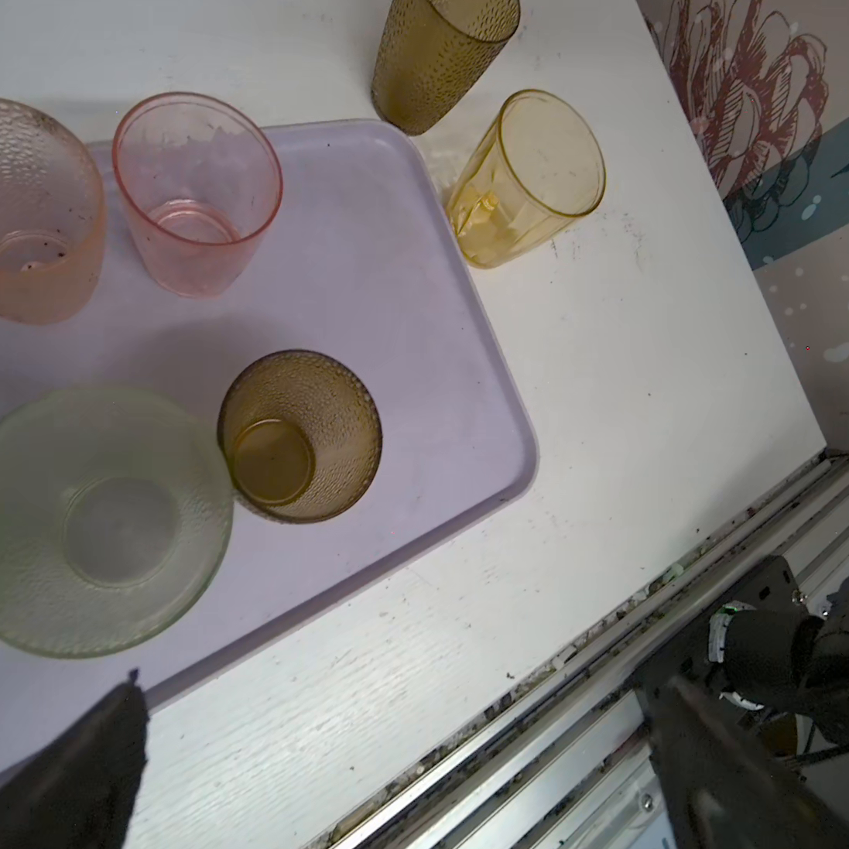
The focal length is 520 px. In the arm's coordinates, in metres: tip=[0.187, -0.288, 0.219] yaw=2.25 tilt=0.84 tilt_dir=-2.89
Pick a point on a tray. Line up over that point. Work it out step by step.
Tray: pixel (357, 287)
Where the gripper would land: (229, 619)
Gap right in the picture ≈ 0.067 m
Gap up in the picture ≈ 0.193 m
Picture right, in the arm's axes = (cos(yaw), sin(yaw)) = (cos(2.25), sin(2.25)) = (-0.628, 0.778)
Picture up, in the arm's axes = (-sin(yaw), cos(yaw)) = (-0.778, -0.628)
Move = gap right * picture right + gap up * picture up = 0.067 * (-0.628, 0.778) + 0.193 * (-0.778, -0.628) = (-0.192, -0.069) m
Target = tip + move = (0.187, -0.288) + (-0.192, -0.069) = (-0.005, -0.357) m
Distance to move = sqrt((-0.192)^2 + (-0.069)^2) = 0.204 m
Lined up already (within 0.02 m)? 0.204 >= 0.02, so no
